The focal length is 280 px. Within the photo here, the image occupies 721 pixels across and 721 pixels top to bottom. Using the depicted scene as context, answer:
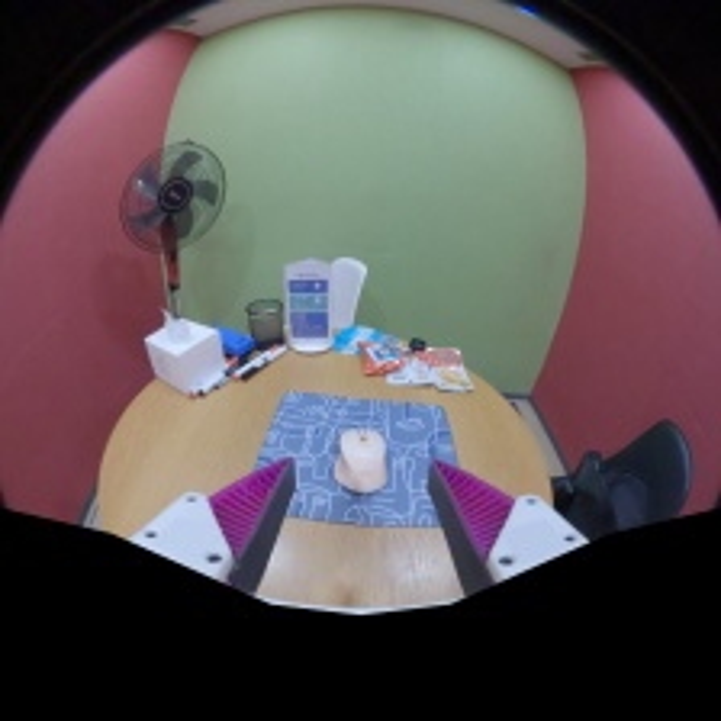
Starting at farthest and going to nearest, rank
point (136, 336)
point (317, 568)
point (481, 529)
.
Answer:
point (136, 336) → point (317, 568) → point (481, 529)

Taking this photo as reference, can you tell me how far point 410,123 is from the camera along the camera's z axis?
92.2 cm

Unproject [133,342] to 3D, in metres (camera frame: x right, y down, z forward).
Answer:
(-1.202, -0.089, 1.117)

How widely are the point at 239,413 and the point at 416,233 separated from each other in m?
1.14

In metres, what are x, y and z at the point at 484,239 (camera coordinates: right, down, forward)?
(0.612, -0.595, 1.213)

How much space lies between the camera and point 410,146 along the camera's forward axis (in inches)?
39.02

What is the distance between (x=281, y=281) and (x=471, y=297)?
989mm

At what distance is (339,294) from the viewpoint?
1.06m

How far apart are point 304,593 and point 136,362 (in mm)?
1504

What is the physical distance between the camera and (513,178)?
101.9cm

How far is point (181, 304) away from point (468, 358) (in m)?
1.74

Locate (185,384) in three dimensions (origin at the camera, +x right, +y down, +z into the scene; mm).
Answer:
(-334, 47, 458)

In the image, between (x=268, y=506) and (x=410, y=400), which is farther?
(x=410, y=400)

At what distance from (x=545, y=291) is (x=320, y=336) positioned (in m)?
1.38

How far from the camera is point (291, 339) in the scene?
0.64m

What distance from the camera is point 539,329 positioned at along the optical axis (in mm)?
1453

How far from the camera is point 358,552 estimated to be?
27.4cm

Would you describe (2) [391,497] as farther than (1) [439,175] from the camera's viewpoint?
No

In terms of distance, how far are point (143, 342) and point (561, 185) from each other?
8.060 ft

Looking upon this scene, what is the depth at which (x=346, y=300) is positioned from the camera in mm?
1013

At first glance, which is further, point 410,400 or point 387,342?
point 387,342

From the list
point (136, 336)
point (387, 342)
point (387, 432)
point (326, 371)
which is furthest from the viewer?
point (136, 336)

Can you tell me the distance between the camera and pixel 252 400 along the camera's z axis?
19.21 inches
